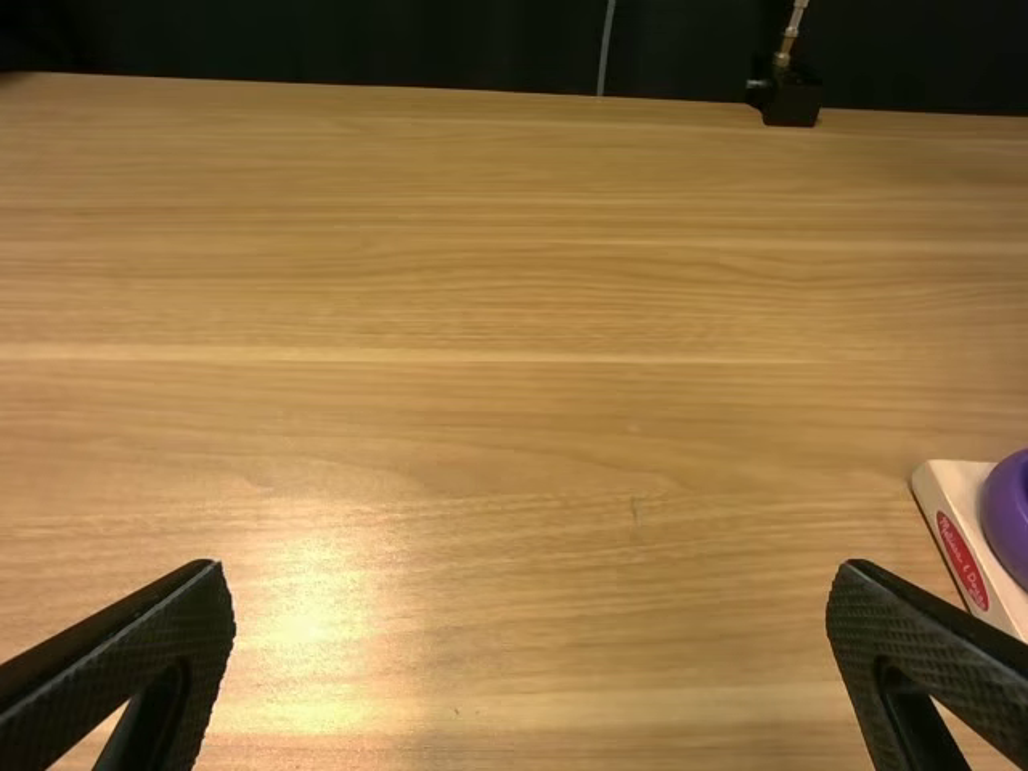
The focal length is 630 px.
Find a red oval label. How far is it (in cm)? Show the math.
Location: (966, 569)
Opposite edges: (936, 512), (985, 610)
Size in the image = √((985 - 936)² + (610 - 512)²) = 110 px
Real size ≈ 3.8 cm
Depth = focal length · real size / size in the image = 630 · 3.8 / 110 = 21.8 cm
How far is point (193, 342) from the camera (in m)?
0.305
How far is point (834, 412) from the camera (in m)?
0.297
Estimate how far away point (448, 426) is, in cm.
27.6
